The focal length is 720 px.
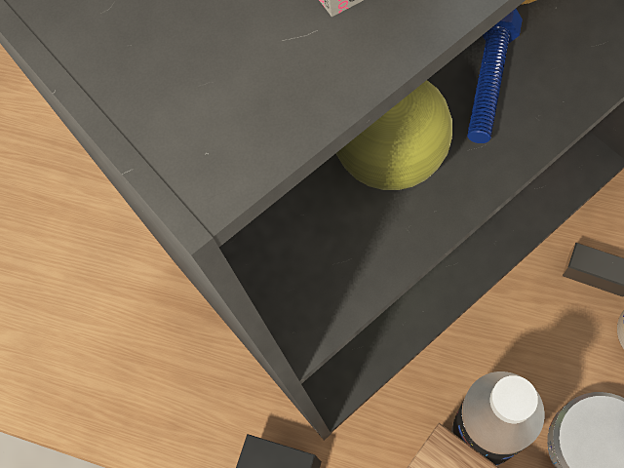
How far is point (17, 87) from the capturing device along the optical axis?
0.847 meters

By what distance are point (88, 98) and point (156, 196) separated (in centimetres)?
4.9

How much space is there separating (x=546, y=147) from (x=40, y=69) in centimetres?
33.8

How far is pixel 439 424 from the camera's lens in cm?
56.9

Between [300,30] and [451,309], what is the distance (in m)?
0.466

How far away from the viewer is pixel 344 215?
1.567 feet

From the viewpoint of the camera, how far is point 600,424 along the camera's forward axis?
0.599m

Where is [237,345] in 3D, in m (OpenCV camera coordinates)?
(-0.072, 0.108, 0.696)

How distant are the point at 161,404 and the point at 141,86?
19.05 inches

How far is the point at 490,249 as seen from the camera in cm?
69.8

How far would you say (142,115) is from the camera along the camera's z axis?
250 mm

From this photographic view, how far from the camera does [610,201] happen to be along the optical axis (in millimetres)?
713

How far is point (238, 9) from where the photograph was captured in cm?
26.4

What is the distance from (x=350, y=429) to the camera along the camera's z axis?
0.654 m

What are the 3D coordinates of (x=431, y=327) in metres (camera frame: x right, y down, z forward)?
(0.113, 0.088, 0.674)

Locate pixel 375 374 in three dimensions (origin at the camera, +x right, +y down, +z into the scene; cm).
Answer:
(5.9, 13.0, 66.2)

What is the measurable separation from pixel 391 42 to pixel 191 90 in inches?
2.84
